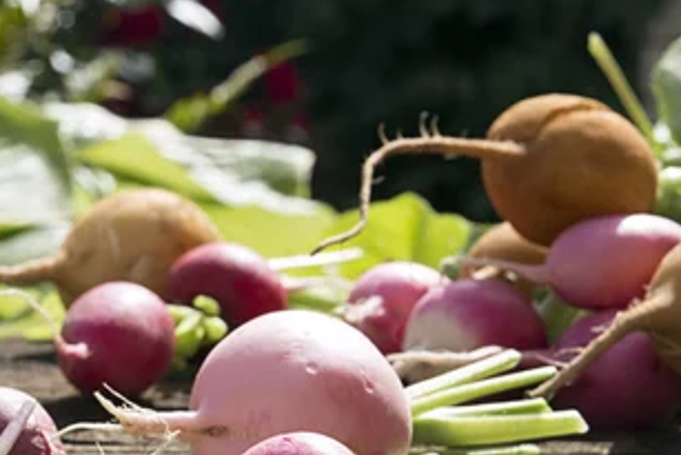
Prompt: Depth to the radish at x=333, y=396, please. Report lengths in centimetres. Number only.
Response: 57.1

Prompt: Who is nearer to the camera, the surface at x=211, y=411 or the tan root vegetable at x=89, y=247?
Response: surface at x=211, y=411

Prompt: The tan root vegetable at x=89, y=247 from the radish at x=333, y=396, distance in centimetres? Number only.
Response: 22.5

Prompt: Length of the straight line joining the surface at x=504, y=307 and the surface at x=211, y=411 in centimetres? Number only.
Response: 14.5

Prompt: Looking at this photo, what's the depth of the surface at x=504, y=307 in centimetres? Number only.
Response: 69.4

